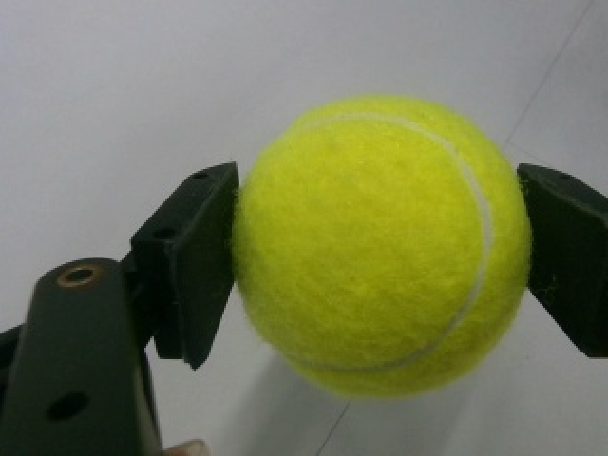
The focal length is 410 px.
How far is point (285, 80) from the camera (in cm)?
21.4
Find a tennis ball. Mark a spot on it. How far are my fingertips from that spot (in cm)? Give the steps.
Where the fingertips would meet: pixel (367, 210), depth: about 10.8 cm
Tennis ball: pixel (380, 234), depth: about 7.9 cm
Ahead = object depth - fingertip depth = 7.9 - 10.8 = -2.9 cm
Right of the fingertips: about 0.1 cm
Down from the fingertips: about 0.6 cm
Distance = sqrt(ahead^2 + right^2 + down^2) = sqrt((-2.9)^2 + 0.1^2 + 0.6^2) = 3.0 cm
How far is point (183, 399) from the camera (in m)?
0.15
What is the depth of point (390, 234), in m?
0.08
